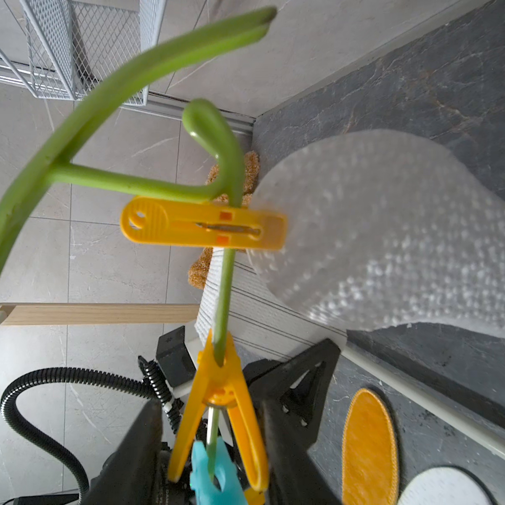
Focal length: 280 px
### What is the forward (approach-axis) distance from the jaw tips to the yellow clip seen at 209,388?
It's 1.0 cm.

### lateral offset of the yellow clip seen at 209,388 from the gripper fingers?
My estimate is 0.2 cm to the left.

